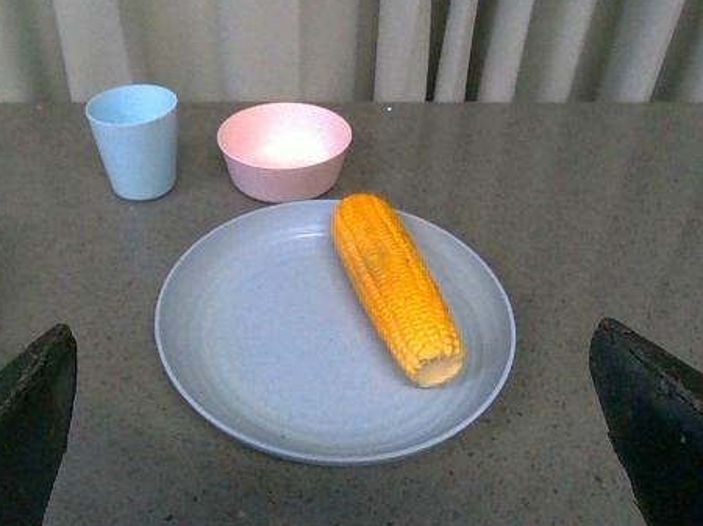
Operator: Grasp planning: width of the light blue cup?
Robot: Roughly 6.7cm
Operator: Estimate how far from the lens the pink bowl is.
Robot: Roughly 60.7cm
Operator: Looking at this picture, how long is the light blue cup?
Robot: Roughly 10.4cm
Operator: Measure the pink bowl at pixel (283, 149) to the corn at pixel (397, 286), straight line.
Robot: Roughly 25.5cm
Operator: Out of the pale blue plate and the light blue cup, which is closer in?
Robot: The pale blue plate
